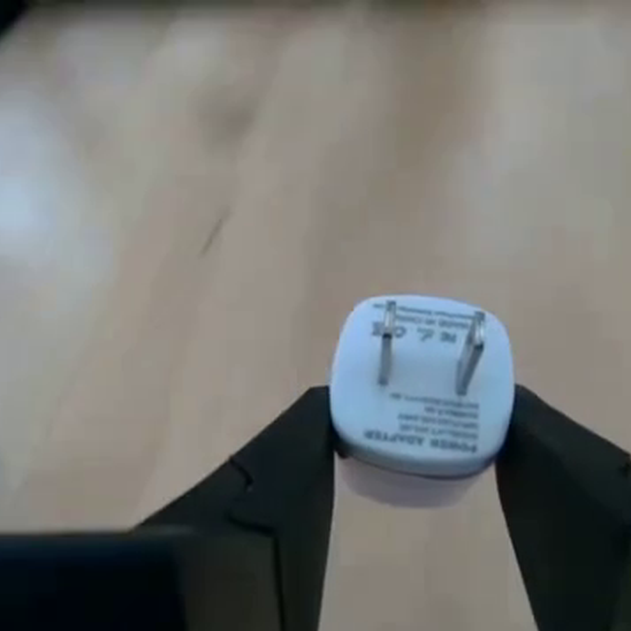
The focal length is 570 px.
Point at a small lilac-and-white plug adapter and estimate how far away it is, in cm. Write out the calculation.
Location: (425, 405)
Edge pixels: (421, 296), (421, 506)
Size in the image = 506 - 296 = 210 px
Physical size ~ 3.6 cm
Depth = focal length * physical size / size in the image = 570 * 3.6 / 210 = 9.8 cm
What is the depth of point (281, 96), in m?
0.34
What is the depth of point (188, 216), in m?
0.28
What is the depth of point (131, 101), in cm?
35.0
